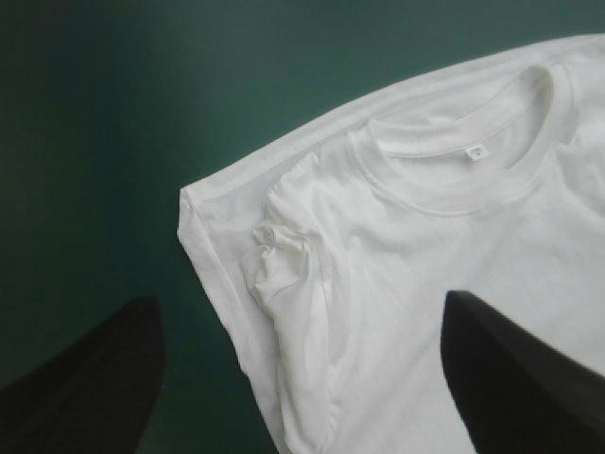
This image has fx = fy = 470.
How far back from the lens is the shirt at <425, 246>? approximately 375 mm
Nearer to camera: the spot at pixel <51, 260>, or the spot at pixel <120, 331>? the spot at pixel <120, 331>
In this picture, how far from the camera is the small label at <477, 150>? approximately 391 mm
Give the depth of the spot at pixel <528, 288> relative to the camera. approximately 374 mm
Depth to the spot at pixel <502, 25>, please. approximately 422 mm
Let me know the depth of the spot at pixel <78, 97>. approximately 394 mm
